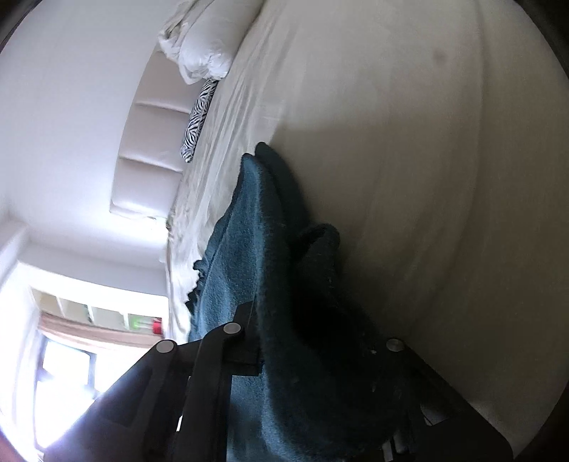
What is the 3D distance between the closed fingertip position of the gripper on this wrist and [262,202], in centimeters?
6.0

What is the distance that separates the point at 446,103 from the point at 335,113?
0.273 ft

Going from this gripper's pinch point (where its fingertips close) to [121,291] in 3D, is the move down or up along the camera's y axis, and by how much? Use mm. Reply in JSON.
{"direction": "down", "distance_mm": 554}

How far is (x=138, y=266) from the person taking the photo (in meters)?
2.086

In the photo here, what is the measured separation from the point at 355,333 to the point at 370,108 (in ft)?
0.385

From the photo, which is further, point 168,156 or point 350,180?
point 168,156

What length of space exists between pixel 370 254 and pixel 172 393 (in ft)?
0.325

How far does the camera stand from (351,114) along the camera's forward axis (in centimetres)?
12.0

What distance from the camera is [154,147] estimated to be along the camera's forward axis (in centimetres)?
148.0

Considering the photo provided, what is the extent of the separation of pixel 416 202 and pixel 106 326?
316.5 centimetres

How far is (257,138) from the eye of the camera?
26.3 centimetres

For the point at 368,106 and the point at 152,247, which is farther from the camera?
the point at 152,247

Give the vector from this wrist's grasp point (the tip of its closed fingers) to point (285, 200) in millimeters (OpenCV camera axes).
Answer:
(2, -59, 25)

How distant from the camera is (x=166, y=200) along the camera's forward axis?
1.720 meters

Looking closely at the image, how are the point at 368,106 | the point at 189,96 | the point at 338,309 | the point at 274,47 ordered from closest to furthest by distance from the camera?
the point at 338,309 → the point at 368,106 → the point at 274,47 → the point at 189,96

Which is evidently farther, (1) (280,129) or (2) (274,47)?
(2) (274,47)

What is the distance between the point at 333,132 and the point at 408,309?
0.383 ft

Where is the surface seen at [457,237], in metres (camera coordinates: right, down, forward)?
(0.065, 0.002, 0.062)

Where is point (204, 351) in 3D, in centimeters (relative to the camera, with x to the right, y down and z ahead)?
(-2.6, 4.1, 6.6)

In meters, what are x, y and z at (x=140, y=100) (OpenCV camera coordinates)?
(-1.087, -1.031, 1.249)

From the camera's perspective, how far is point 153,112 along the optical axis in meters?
1.337

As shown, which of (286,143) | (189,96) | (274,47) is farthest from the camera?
(189,96)

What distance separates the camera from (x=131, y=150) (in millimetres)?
1415

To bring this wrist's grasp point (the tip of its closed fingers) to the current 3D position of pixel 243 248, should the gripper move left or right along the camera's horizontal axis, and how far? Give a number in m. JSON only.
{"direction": "left", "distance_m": 0.035}

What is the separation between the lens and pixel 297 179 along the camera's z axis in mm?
168

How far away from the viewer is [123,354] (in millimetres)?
1898

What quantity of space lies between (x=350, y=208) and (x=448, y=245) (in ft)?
0.191
